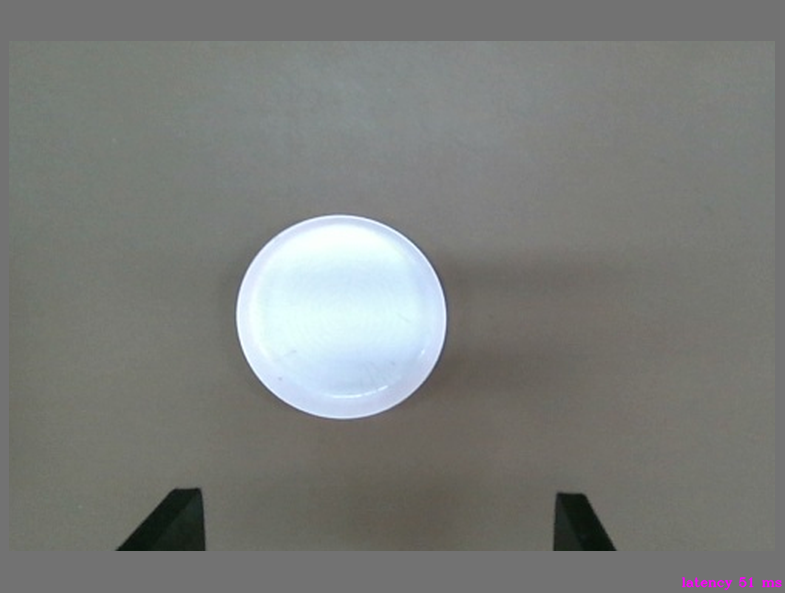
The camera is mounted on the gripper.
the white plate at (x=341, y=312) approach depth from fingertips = 0.380 metres
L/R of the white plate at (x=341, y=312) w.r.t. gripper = left
